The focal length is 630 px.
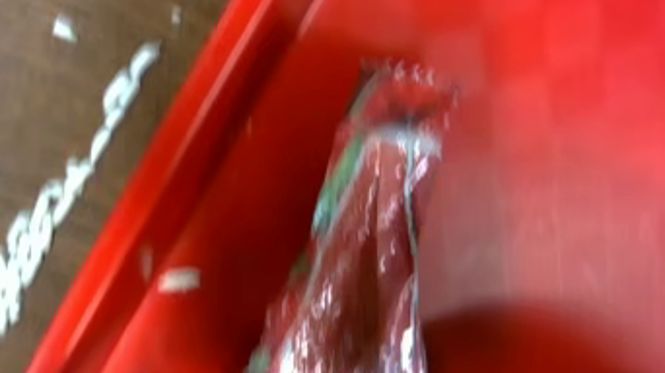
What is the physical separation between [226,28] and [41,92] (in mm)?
33

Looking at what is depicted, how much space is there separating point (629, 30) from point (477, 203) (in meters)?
0.05

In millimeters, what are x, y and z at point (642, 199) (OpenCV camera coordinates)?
(69, 3, 151)

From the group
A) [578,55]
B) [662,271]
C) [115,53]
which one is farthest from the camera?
[662,271]

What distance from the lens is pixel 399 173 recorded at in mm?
111

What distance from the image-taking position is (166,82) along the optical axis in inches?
4.25

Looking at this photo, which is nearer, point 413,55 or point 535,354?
point 413,55

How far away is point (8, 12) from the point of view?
9.6cm

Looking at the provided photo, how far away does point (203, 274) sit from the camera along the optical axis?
11.9 cm

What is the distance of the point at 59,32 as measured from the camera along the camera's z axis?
99mm

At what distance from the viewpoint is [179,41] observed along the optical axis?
0.11 metres

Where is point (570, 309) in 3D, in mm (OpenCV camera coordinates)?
(55, 29, 153)

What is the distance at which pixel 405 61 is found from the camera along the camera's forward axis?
0.12 metres

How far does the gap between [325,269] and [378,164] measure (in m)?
0.02

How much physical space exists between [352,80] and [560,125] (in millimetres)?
47

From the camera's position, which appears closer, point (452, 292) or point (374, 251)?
point (374, 251)

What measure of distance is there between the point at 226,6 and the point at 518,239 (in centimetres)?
8.0

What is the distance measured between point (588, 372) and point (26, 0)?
0.15 m

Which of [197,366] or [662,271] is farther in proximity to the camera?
[662,271]

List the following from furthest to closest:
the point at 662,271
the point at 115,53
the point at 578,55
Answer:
the point at 662,271, the point at 578,55, the point at 115,53

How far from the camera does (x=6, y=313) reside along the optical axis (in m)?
0.11

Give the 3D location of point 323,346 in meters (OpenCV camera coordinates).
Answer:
(-0.002, 0.027, 0.106)

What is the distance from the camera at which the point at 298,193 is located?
4.77 inches
